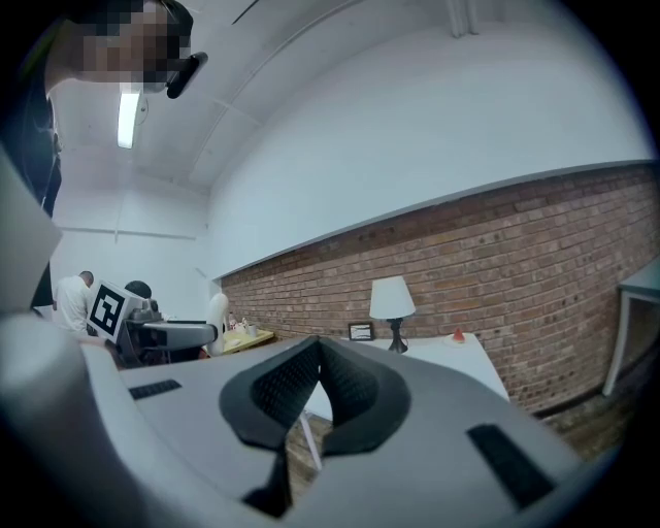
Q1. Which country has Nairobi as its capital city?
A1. Kenya

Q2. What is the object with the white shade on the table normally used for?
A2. It is normally used to provide light.

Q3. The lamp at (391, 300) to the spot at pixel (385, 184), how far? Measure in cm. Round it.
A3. Between the lamp at (391, 300) and the spot at pixel (385, 184), the distance is 57 centimeters.

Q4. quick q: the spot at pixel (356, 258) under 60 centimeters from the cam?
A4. No

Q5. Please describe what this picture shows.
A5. The picture shows a wide-angle view over a gripper's dark jaws in a room with a partly brick wall, a table lamp on a white table, and people on the left side.

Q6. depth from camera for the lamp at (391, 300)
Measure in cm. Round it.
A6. The distance between the camera and the lamp at (391, 300) comes out to 63 centimeters.

